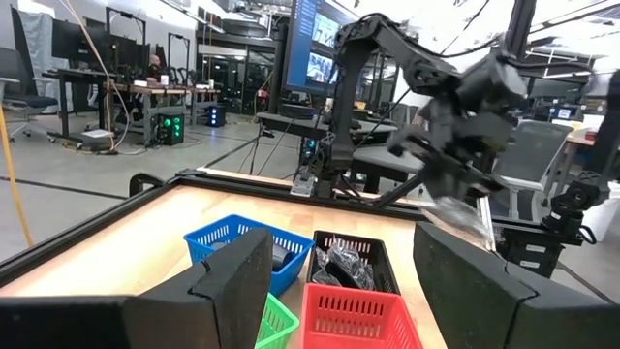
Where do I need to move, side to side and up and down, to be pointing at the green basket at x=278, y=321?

45 mm to the left; 186 mm down

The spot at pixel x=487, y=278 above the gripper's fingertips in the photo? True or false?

false

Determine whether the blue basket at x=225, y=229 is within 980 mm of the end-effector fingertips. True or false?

true

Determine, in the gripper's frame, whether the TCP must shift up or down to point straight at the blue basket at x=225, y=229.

down

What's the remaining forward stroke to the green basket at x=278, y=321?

148 mm

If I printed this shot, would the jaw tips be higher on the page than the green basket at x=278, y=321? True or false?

true

